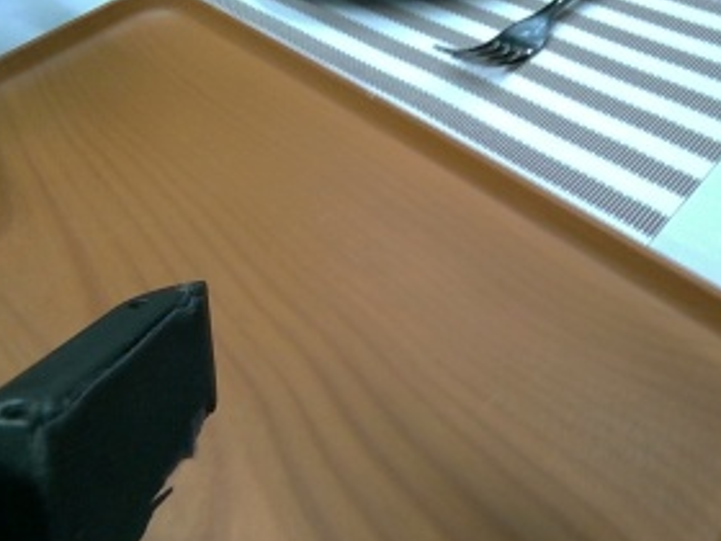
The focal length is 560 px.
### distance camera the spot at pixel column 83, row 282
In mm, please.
The depth is 218 millimeters.

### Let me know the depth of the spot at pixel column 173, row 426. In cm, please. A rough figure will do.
The depth is 8 centimeters.

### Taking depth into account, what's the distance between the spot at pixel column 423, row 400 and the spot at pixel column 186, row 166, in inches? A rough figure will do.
They're about 6 inches apart.

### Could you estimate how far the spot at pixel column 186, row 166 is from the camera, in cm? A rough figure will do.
I'd say 24 centimeters.

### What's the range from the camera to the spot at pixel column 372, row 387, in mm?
I'd estimate 167 millimeters.

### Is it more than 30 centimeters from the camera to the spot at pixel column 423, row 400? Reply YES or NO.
NO

